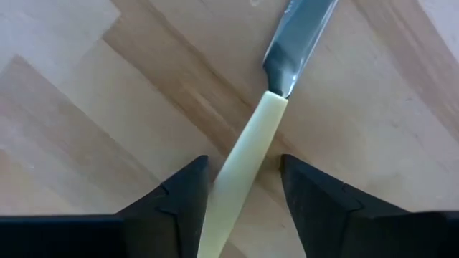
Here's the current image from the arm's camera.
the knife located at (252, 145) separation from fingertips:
15 millimeters.
